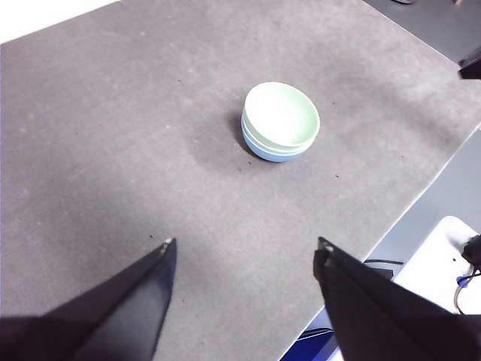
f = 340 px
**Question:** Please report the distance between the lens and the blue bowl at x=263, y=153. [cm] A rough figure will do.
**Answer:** about 61 cm

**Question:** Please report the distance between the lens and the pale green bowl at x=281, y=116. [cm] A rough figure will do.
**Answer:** about 67 cm

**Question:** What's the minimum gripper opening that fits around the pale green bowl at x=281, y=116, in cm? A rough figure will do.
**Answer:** about 14 cm

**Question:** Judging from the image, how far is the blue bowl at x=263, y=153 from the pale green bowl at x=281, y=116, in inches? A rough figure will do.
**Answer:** about 4 in

